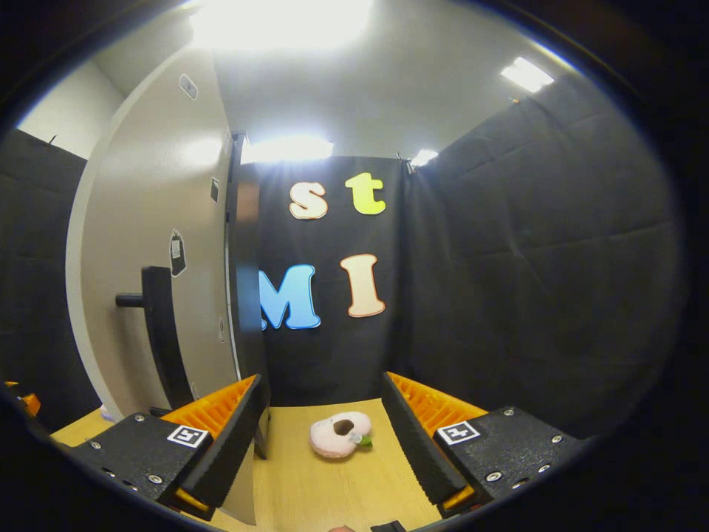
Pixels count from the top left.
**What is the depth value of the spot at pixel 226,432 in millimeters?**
64 mm

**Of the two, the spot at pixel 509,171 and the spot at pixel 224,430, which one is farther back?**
The spot at pixel 509,171

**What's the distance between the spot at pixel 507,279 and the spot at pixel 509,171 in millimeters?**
434 mm

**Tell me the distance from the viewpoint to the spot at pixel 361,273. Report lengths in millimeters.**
1025 mm

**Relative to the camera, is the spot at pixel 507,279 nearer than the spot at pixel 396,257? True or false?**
True

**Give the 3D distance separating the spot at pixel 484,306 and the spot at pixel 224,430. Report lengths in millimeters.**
839 mm

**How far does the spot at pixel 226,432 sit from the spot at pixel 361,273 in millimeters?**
965 mm

